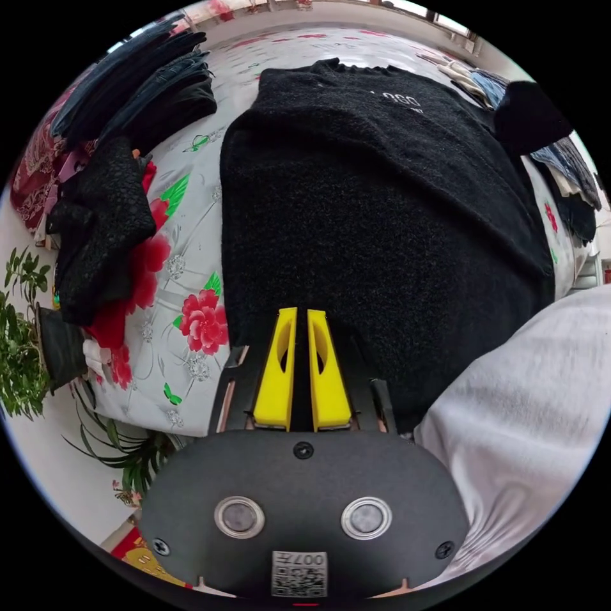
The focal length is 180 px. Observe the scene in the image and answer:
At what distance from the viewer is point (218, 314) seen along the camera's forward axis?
186 mm

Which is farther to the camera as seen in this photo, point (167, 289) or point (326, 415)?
point (167, 289)

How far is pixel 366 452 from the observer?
0.043 meters

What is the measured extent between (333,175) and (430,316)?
0.180 m

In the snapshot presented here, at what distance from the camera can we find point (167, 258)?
19.3 cm

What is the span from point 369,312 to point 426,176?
174 mm

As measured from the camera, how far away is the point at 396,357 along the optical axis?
157 millimetres

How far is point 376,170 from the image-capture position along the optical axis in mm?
160

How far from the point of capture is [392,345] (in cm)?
15.8

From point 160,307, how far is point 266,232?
0.574 feet

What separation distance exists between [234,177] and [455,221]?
0.875 ft

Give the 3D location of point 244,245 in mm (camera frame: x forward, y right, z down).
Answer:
(179, -65, -64)

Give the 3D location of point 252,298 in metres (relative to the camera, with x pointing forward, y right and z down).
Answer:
(0.177, -0.053, -0.008)

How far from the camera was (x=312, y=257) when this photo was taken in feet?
0.556

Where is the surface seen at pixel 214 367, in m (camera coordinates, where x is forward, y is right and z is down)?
(0.182, -0.104, 0.070)

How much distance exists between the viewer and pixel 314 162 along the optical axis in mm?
169

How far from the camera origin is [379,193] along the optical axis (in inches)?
6.33

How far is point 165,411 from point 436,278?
15.78 inches

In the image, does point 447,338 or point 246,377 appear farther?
point 447,338

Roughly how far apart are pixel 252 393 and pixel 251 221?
173mm
